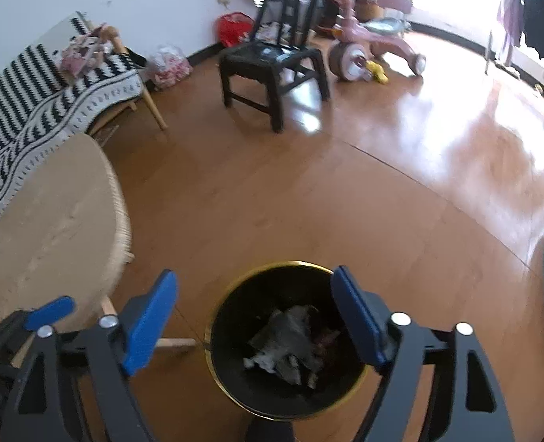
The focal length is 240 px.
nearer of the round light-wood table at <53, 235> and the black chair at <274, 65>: round light-wood table
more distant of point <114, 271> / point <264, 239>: point <264, 239>
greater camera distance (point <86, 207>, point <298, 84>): point <298, 84>
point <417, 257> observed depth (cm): 58.8
